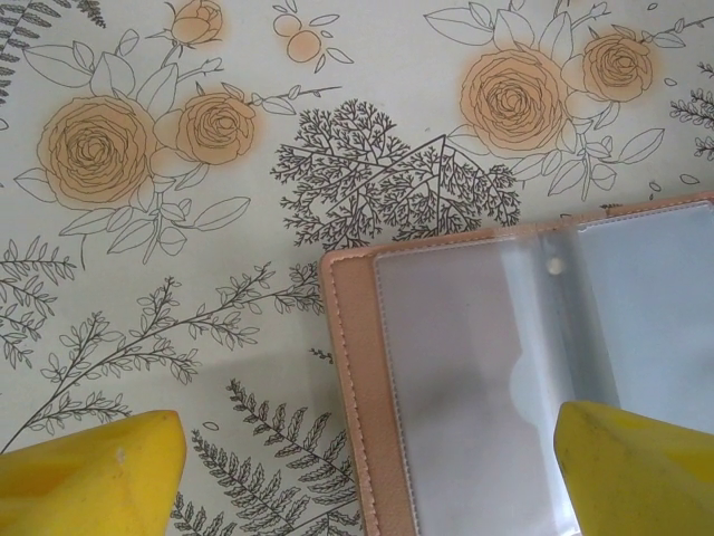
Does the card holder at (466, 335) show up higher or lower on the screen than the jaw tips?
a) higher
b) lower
a)
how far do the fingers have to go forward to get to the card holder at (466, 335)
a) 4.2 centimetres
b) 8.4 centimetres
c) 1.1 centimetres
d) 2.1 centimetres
a)
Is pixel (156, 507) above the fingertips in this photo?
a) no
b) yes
a)
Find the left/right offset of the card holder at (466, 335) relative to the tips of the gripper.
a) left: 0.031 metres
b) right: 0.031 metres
b)
